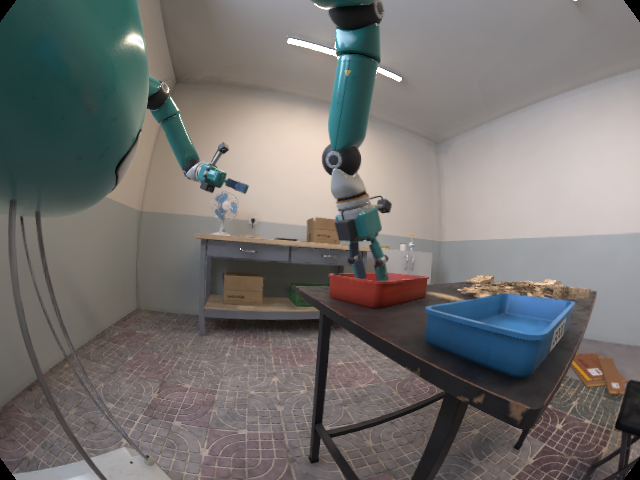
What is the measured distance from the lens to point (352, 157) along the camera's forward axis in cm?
37.7

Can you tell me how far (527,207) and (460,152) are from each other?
4.468 feet

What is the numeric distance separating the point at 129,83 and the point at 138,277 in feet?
8.235

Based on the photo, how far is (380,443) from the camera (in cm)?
63.0

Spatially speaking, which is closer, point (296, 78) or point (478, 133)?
point (296, 78)

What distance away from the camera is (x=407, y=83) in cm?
202.6

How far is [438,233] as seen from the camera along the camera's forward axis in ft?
10.459

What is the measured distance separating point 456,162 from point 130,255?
13.864 ft

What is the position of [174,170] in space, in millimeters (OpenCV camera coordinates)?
(-1492, -712, 1998)

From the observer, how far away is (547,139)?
1.536 meters

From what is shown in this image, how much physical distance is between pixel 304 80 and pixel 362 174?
1324mm

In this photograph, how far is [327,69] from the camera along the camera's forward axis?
1.974 metres

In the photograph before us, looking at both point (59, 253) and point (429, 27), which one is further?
point (429, 27)

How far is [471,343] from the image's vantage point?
161 mm

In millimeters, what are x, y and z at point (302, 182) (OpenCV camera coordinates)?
(-190, -624, 2477)

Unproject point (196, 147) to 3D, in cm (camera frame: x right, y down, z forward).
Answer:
(-129.5, -97.0, 207.9)

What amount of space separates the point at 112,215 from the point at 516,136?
13.838 ft

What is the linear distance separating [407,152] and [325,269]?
204.3 cm

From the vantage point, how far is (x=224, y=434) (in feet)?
2.010

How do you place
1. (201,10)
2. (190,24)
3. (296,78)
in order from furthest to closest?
(296,78), (190,24), (201,10)

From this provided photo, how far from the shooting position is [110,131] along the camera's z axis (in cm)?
8.3

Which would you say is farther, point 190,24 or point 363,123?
point 190,24

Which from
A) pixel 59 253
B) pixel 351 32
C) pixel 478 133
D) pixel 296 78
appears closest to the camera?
pixel 351 32
